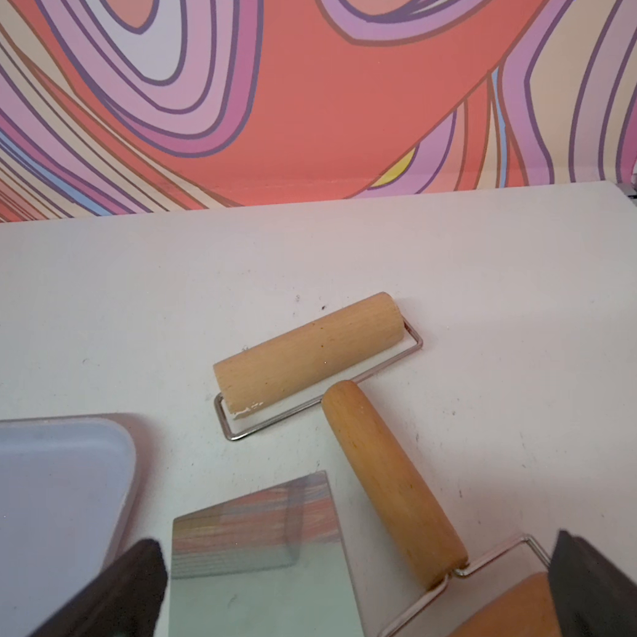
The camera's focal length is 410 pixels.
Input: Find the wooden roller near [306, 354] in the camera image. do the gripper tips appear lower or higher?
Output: lower
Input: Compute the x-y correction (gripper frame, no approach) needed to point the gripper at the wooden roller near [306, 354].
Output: left by 3.4 centimeters, down by 2.8 centimeters
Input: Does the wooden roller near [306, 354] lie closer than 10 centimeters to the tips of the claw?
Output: no
